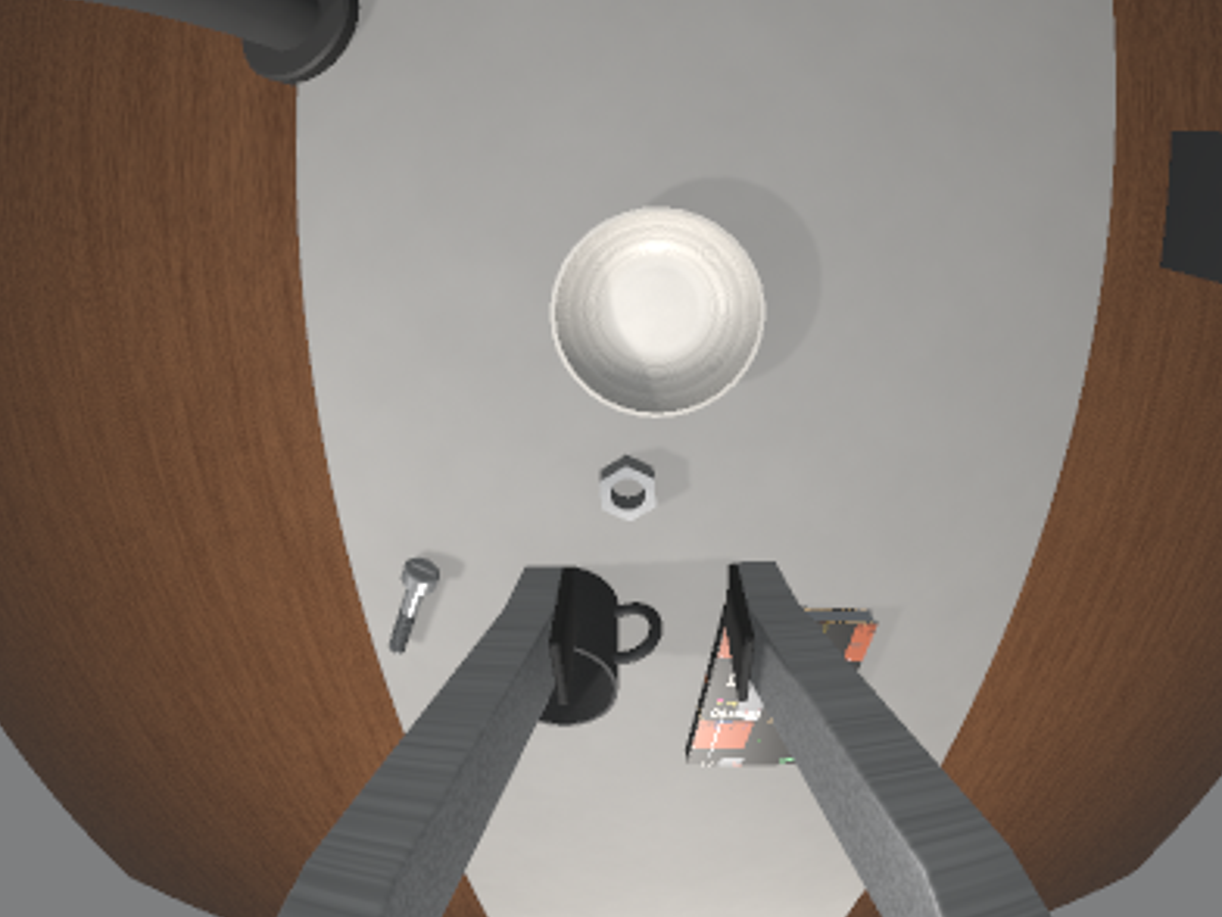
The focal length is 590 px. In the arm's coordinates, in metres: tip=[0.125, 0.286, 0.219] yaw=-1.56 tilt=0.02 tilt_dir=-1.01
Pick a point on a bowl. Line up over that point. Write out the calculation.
Bowl: at (656, 313)
Going straight down, the gripper lands at: (638, 331)
Gap right in the image ~ 0.011 m
Gap up in the image ~ 0.013 m
Image right, in the arm's axes = (cos(yaw), sin(yaw)) = (cos(-1.56), sin(-1.56)) = (0.011, -1.000)
Image up, in the arm's axes = (-sin(yaw), cos(yaw)) = (1.000, 0.011)
Move = gap right * image right + gap up * image up = 0.011 * (0.011, -1.000) + 0.013 * (1.000, 0.011) = (0.013, -0.011) m
Goal = tip + move = (0.125, 0.286) + (0.013, -0.011) = (0.138, 0.275) m
Length of the move = sqrt(0.013**2 + (-0.011)**2) = 0.017 m
Lined up before the move (within 0.02 m)? 0.017 < 0.02, so yes
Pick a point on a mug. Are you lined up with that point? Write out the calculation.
Mug: at (603, 647)
Going straight down, the gripper lands at: (638, 331)
Gap right in the image ~ -0.031 m
Gap up in the image ~ -0.202 m
Image right, in the arm's axes = (cos(yaw), sin(yaw)) = (cos(-1.56), sin(-1.56)) = (0.011, -1.000)
Image up, in the arm's axes = (-sin(yaw), cos(yaw)) = (1.000, 0.011)
Move = gap right * image right + gap up * image up = -0.031 * (0.011, -1.000) + (-0.202) * (1.000, 0.011) = (-0.202, 0.029) m
Goal = tip + move = (0.125, 0.286) + (-0.202, 0.029) = (-0.077, 0.315) m
Length of the move = sqrt((-0.202)**2 + 0.029**2) = 0.204 m
Lined up (within 0.02 m)? 0.204 >= 0.02, so no
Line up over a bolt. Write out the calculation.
Bolt: at (416, 584)
Going straight down, the gripper lands at: (638, 331)
Gap right in the image ~ -0.180 m
Gap up in the image ~ -0.183 m
Image right, in the arm's axes = (cos(yaw), sin(yaw)) = (cos(-1.56), sin(-1.56)) = (0.011, -1.000)
Image up, in the arm's axes = (-sin(yaw), cos(yaw)) = (1.000, 0.011)
Move = gap right * image right + gap up * image up = -0.180 * (0.011, -1.000) + (-0.183) * (1.000, 0.011) = (-0.185, 0.178) m
Goal = tip + move = (0.125, 0.286) + (-0.185, 0.178) = (-0.060, 0.464) m
Length of the move = sqrt((-0.185)**2 + 0.178**2) = 0.257 m
Lined up before the move (within 0.02 m)? 0.257 >= 0.02, so no
